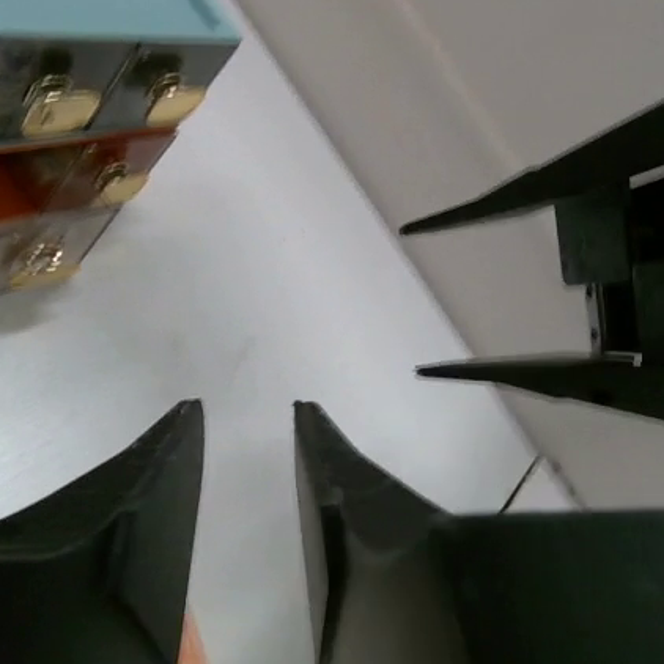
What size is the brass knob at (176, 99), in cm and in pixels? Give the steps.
Actual size ≈ 2.7 cm
Opposite edges: (176, 73), (176, 123)
Size in the image = 123 − 73 = 50 px
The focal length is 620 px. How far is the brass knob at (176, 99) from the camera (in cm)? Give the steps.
Depth = focal length × actual size ÷ size in the image = 620 × 2.7 ÷ 50 = 33.5 cm
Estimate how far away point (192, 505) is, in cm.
12.9
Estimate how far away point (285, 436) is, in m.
0.439
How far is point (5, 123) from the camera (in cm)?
28.5
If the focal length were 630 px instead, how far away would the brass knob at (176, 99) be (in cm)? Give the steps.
Depth = focal length × actual size ÷ size in the image = 630 × 2.7 ÷ 50 = 34.0 cm
